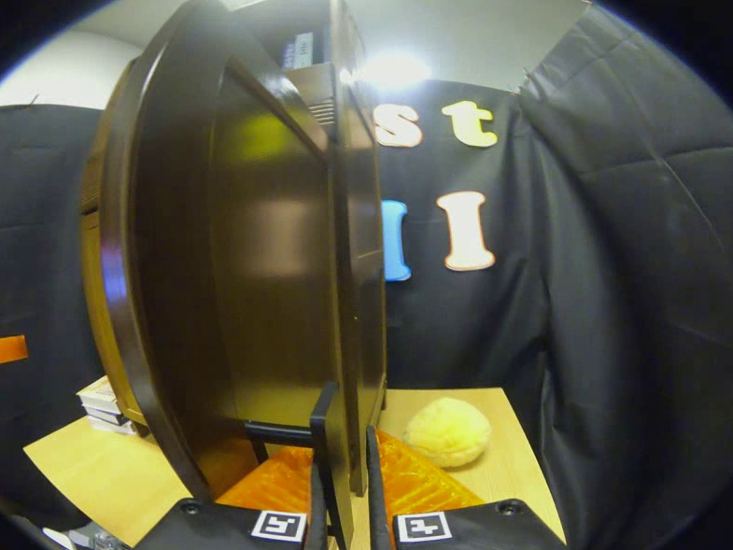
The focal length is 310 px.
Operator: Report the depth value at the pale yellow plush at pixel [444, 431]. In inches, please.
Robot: around 17.9 inches
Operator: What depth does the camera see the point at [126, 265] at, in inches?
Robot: around 2.4 inches
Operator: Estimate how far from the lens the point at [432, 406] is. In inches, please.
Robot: around 21.1 inches
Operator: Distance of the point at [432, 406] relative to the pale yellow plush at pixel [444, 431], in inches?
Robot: around 3.3 inches
